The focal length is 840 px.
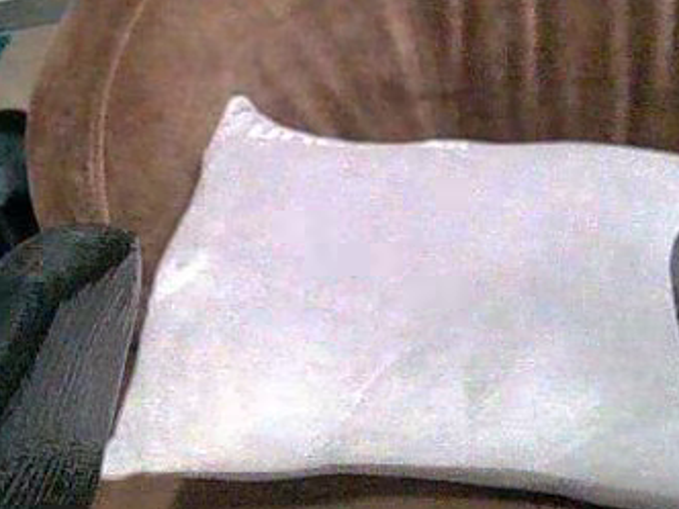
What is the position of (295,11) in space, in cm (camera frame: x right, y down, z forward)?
(-3.3, -18.1, 60.8)

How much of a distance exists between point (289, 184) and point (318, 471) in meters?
0.172

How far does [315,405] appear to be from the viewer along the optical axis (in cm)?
45.7

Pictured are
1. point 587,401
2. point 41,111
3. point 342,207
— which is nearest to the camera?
point 587,401

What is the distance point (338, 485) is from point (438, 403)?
118mm

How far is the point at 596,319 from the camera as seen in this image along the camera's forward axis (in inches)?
17.90

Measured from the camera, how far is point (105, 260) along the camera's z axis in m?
0.092

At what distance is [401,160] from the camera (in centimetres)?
53.5

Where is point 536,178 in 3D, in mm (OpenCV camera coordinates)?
(122, -48, 518)

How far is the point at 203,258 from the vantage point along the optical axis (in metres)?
0.499

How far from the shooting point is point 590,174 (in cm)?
51.9

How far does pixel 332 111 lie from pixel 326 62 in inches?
1.50

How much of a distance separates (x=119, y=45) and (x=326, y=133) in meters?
0.167

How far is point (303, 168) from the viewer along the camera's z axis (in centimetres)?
53.5

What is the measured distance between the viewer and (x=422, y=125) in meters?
0.662

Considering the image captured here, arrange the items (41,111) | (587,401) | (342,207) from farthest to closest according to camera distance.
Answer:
(41,111) > (342,207) > (587,401)

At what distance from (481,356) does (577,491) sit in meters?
0.092

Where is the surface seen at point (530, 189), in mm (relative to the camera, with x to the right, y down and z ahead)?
(117, -41, 513)

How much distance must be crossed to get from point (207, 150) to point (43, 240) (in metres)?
0.497

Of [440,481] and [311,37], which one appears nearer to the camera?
[440,481]

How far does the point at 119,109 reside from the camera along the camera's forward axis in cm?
57.4

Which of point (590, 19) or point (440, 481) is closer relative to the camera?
point (440, 481)

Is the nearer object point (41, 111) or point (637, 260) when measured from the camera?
point (637, 260)
